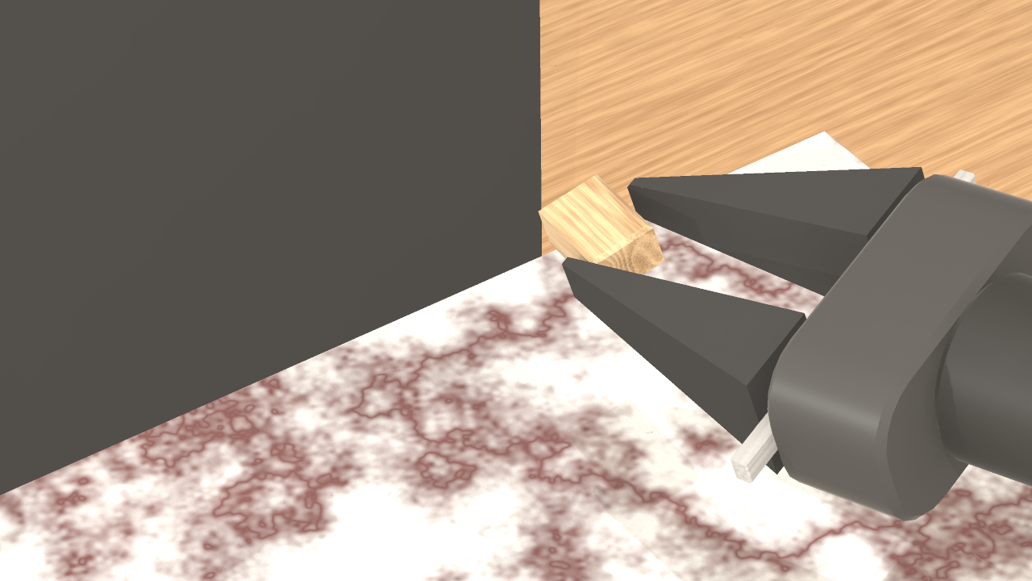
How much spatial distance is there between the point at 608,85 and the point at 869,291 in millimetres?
1822

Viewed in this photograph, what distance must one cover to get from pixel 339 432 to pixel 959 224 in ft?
1.343

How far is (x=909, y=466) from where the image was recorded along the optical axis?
39.59 inches

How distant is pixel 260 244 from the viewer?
1.704 metres

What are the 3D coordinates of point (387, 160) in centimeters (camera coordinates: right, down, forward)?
(-6.3, -6.4, 172.3)

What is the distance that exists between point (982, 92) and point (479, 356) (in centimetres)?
147.4

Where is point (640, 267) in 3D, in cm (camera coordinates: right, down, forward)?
(3.9, -0.7, 109.8)

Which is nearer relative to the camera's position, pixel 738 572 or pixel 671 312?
pixel 671 312

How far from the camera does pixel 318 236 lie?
1.724 meters

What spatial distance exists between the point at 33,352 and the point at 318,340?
169mm

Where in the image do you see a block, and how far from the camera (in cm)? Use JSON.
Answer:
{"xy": [601, 229], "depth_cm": 109.6}

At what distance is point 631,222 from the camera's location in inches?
43.08

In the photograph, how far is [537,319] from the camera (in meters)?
1.428

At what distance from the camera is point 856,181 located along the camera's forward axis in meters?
1.066

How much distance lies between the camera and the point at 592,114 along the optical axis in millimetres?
2803

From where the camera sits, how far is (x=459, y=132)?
1.742 m

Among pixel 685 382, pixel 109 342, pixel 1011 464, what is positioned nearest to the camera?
pixel 1011 464

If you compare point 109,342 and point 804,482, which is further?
point 109,342
